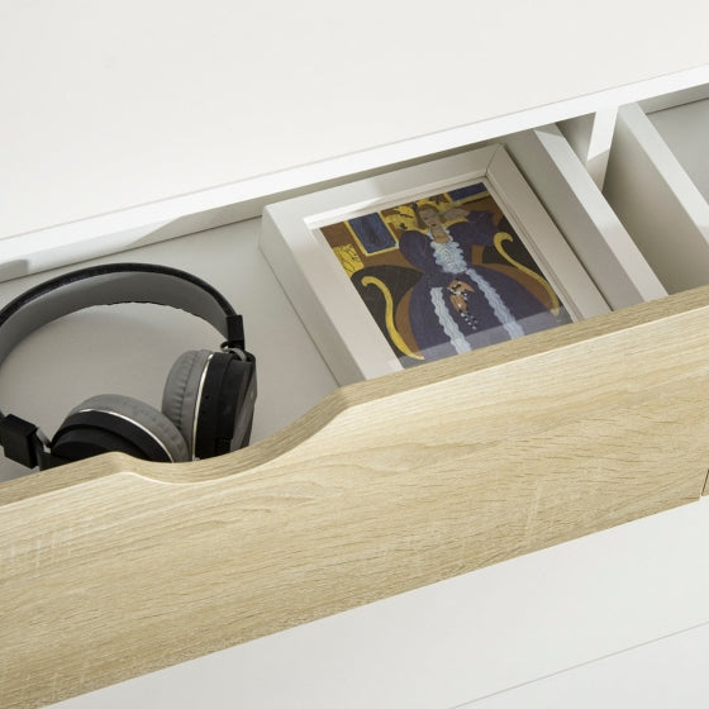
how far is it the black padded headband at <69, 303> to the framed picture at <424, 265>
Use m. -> Roughly 0.22 meters.
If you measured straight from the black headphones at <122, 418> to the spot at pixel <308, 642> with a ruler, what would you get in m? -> Roughly 0.30 meters.
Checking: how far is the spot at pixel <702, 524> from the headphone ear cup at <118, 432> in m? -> Roughly 0.51 meters.
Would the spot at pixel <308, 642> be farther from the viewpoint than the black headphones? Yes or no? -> Yes.
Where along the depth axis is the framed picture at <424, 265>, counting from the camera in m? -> Roughly 1.37 meters.
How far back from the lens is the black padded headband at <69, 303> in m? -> Roughly 1.33 meters.
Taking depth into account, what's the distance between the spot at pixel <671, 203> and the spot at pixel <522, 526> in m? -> Roughly 0.22 meters.
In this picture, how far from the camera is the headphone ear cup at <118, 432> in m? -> Roughly 1.20 meters.
